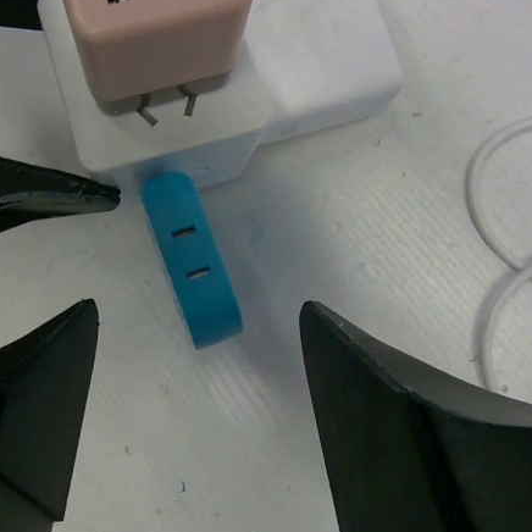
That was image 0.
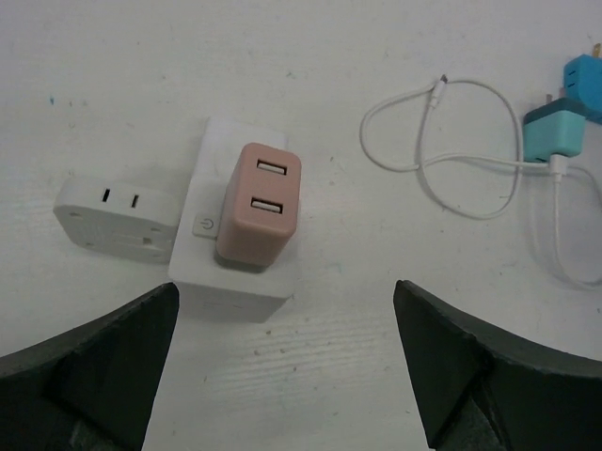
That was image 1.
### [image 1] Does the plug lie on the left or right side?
Right.

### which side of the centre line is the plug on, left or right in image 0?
Left.

